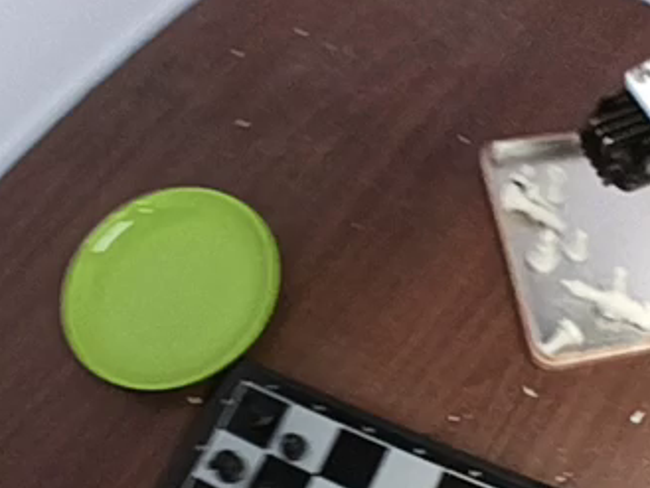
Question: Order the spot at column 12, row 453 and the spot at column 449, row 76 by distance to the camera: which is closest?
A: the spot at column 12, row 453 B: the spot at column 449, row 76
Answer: A

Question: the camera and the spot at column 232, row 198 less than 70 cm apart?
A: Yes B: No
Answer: A

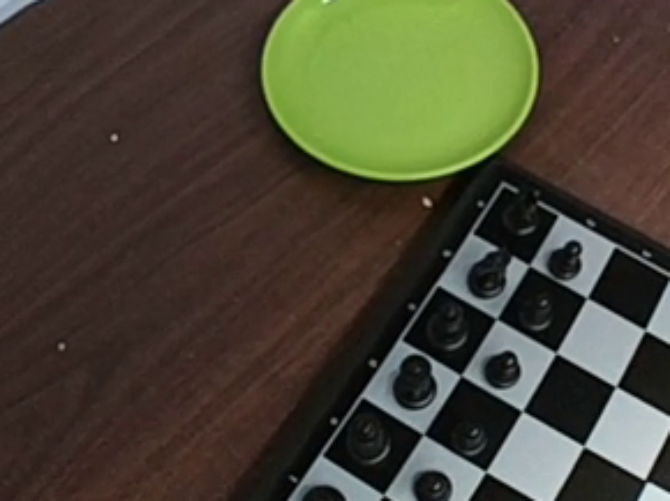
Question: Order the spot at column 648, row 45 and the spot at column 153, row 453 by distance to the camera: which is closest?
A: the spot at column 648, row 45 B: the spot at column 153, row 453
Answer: B

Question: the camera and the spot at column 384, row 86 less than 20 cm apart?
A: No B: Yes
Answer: A

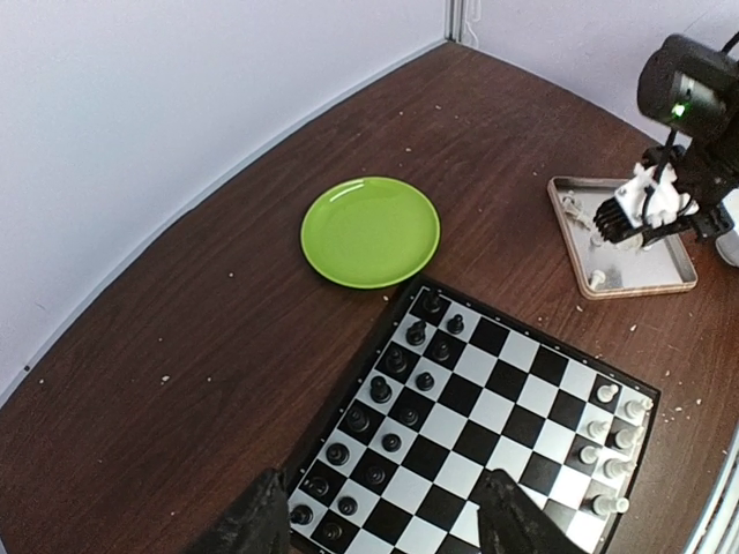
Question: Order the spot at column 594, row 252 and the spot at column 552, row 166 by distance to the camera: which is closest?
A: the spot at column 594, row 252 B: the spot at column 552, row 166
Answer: A

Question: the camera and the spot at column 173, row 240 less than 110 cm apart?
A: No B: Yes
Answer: B

